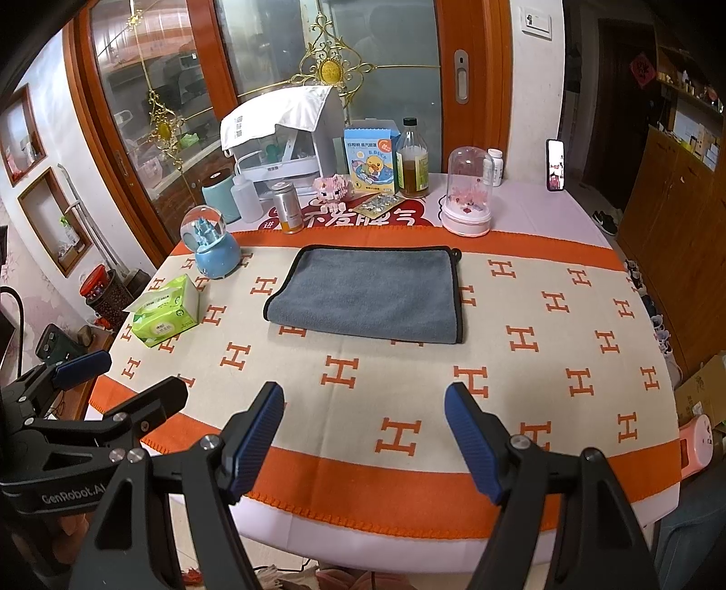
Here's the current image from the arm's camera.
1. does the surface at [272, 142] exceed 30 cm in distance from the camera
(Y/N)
Y.
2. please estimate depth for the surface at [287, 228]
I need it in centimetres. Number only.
58.5
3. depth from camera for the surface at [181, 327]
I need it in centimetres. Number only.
43.7
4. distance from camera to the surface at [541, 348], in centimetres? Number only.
34.7
